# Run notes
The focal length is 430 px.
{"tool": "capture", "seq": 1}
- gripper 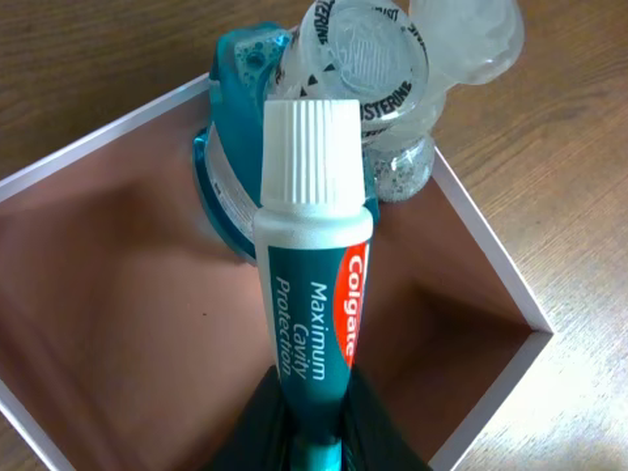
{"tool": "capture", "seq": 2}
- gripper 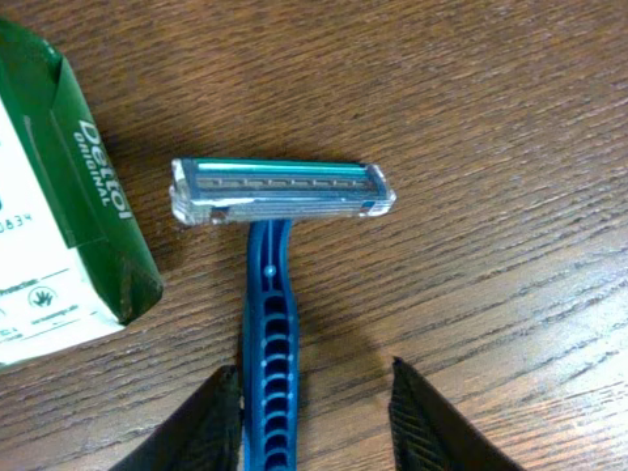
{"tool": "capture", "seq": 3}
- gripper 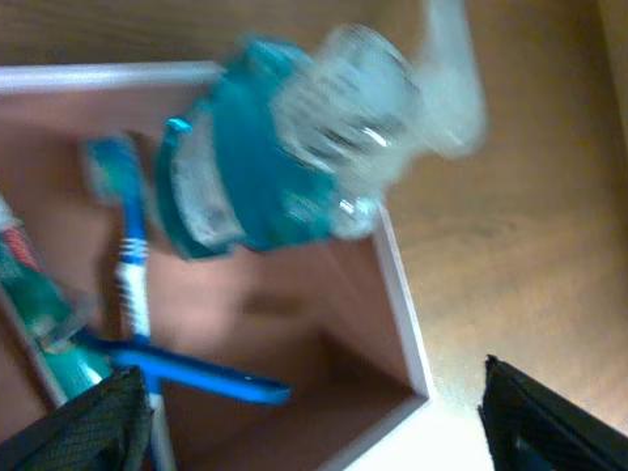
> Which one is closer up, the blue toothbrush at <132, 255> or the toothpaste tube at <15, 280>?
The toothpaste tube
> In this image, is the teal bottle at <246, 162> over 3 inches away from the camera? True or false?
True
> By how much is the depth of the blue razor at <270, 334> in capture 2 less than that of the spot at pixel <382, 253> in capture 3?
5.5 inches
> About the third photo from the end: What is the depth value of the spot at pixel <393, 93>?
Approx. 3.6 inches
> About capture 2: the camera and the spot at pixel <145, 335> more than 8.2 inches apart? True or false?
False
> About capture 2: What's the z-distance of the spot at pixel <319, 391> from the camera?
Approx. 4.1 inches
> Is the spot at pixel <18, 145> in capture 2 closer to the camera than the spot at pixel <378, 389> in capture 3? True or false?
True
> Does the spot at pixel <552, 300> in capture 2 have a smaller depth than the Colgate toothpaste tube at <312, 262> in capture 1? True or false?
False
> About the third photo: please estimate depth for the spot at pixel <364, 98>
Approx. 4.4 inches
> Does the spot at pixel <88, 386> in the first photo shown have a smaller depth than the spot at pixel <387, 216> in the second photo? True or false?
False
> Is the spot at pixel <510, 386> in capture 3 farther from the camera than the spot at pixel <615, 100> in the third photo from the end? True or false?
False
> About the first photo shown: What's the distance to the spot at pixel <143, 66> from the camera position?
Approx. 9.8 inches
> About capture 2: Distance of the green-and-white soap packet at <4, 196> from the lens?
Approx. 2.6 inches
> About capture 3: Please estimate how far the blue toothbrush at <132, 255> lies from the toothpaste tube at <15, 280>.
Approx. 2.3 inches
